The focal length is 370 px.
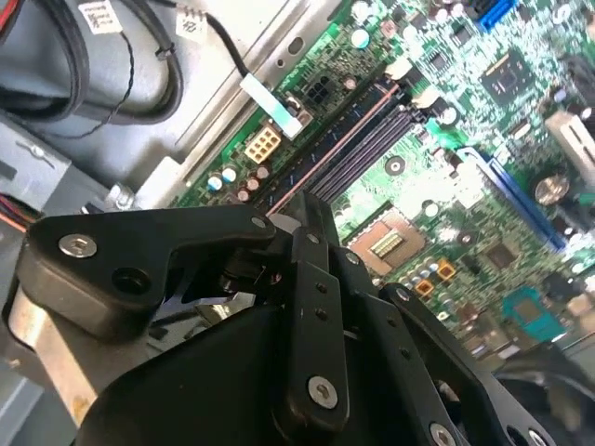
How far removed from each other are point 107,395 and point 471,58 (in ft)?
0.690

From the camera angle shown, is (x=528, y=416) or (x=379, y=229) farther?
(x=379, y=229)

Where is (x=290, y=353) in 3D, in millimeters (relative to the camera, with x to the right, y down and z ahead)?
(-1, 24, 67)

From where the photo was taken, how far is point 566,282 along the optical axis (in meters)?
0.253

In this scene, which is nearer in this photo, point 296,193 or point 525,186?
point 296,193

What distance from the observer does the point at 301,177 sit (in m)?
0.183

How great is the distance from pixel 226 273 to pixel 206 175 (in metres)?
0.121

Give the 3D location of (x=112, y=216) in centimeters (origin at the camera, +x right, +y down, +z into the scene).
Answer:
(-4.1, -0.1, 8.2)

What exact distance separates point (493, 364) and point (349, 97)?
0.204 meters

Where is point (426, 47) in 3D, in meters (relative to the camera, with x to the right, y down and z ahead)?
(0.066, -0.089, 0.185)

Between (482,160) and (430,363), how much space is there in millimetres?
142

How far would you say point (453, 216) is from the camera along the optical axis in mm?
235

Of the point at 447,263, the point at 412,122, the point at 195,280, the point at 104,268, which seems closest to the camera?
the point at 104,268

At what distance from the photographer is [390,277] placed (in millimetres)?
257

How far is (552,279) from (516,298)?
2.8 cm

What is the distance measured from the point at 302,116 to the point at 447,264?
0.459 feet

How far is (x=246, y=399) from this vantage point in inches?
2.49

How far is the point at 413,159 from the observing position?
0.705ft

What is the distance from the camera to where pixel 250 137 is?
20.3 centimetres

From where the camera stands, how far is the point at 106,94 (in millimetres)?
203

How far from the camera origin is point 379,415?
70 mm

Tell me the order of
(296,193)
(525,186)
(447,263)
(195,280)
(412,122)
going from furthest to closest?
(447,263) > (525,186) > (412,122) > (296,193) > (195,280)

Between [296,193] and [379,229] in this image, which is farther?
[379,229]
